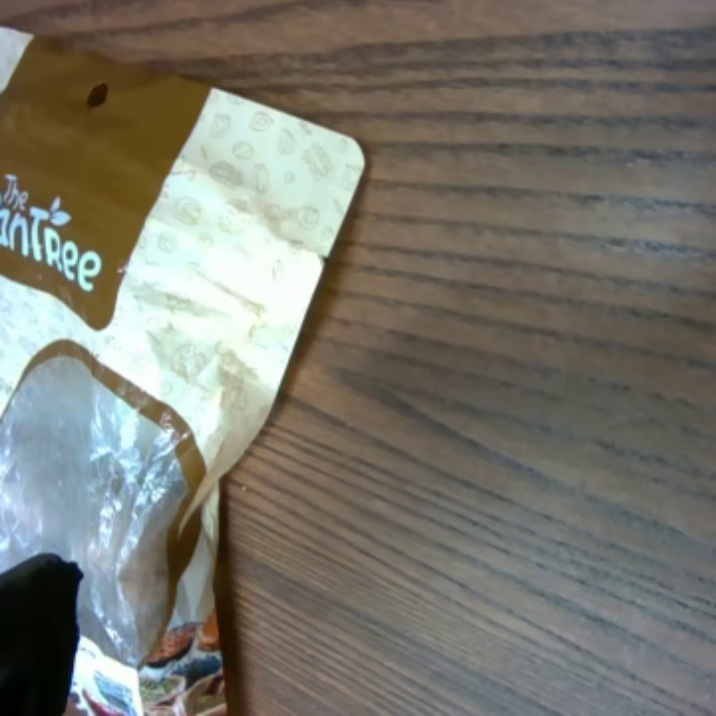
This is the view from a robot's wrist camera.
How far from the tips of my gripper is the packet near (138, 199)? 0.116 m
